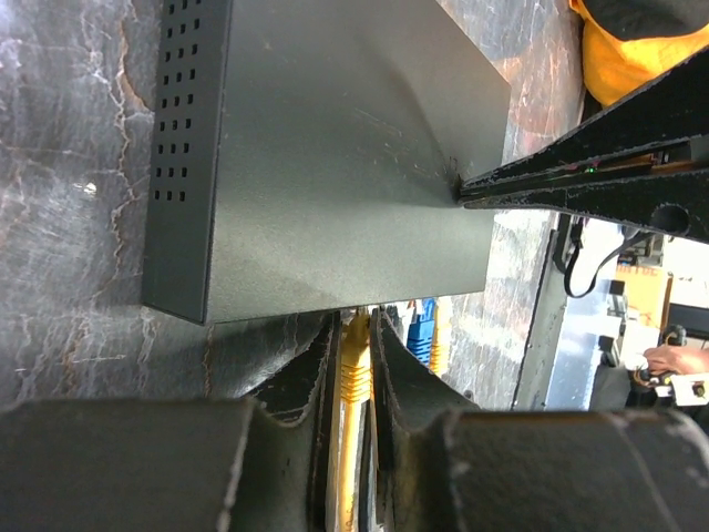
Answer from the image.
1. Between point (613, 481) and point (661, 80), what's the distance?
1) 0.107 m 2) 0.202 m
1)
2. Identify the one closer to the camera: point (613, 481) or point (299, 181).
1) point (613, 481) 2) point (299, 181)
1)
3. How far from the camera would you say point (273, 21) is?
1) 0.175 m 2) 0.089 m
2)
4. i need the depth for point (635, 36)
1) 0.488 m 2) 0.689 m 3) 0.345 m
3)
5. Find the depth of point (195, 89).
1) 0.193 m 2) 0.088 m
2)
